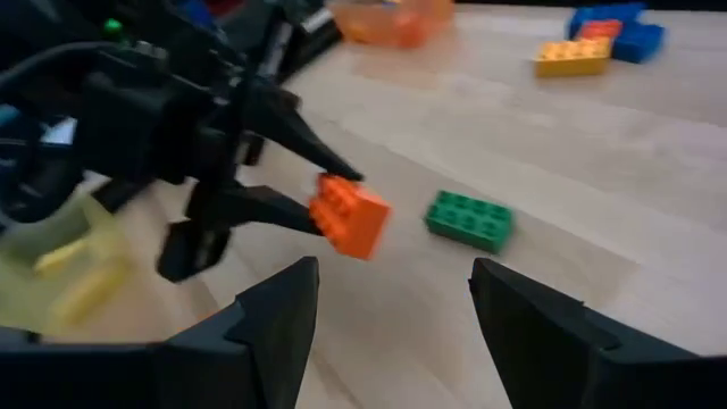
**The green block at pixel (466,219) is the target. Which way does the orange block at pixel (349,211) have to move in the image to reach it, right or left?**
right

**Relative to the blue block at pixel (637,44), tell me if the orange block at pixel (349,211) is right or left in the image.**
left

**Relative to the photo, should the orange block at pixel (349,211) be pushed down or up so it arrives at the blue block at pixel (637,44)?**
up

